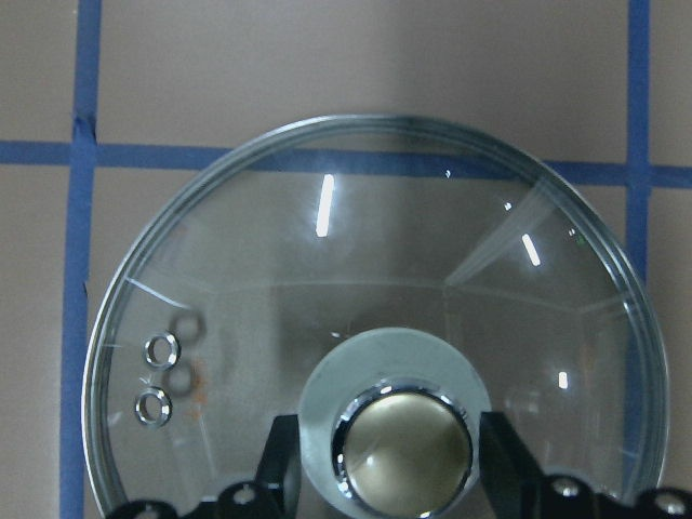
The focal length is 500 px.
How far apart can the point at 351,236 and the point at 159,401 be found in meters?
0.107

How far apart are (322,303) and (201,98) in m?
0.101

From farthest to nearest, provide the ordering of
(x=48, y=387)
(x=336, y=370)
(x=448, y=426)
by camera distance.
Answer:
(x=48, y=387), (x=336, y=370), (x=448, y=426)

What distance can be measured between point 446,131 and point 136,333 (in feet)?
0.513

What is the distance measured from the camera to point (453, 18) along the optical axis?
0.216 meters

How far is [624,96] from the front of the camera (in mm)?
219

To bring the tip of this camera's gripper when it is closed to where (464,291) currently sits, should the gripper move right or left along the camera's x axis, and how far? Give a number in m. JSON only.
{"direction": "right", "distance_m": 0.037}

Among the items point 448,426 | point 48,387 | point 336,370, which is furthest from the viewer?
point 48,387

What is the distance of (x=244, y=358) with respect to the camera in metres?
0.212

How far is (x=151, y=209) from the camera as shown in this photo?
0.211 metres

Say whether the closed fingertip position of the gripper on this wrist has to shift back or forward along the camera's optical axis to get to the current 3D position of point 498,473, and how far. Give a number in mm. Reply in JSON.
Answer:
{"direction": "back", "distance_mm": 26}

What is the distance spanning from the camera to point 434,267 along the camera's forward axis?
0.216 meters

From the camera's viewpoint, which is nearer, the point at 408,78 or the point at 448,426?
the point at 448,426

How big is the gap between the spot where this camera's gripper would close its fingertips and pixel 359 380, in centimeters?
2.1

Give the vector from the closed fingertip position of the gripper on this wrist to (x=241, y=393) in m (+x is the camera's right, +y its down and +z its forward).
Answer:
(-0.058, -0.002, 0.051)

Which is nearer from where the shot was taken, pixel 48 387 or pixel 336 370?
pixel 336 370

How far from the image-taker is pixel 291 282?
0.213 metres

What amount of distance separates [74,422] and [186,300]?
0.070 metres

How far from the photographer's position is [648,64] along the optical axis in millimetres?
220

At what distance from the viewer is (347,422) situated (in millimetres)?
151

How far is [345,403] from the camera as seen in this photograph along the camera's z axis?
159mm

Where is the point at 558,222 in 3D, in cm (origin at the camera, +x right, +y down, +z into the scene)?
(9.0, -1.6, 21.7)

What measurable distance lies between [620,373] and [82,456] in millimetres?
233

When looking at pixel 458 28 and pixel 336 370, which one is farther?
pixel 458 28

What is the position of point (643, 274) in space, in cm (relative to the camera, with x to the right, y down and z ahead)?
(12.9, 0.7, 22.0)

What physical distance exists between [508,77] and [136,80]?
6.26 inches

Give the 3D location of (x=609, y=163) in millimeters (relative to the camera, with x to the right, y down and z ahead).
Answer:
(113, -42, 219)
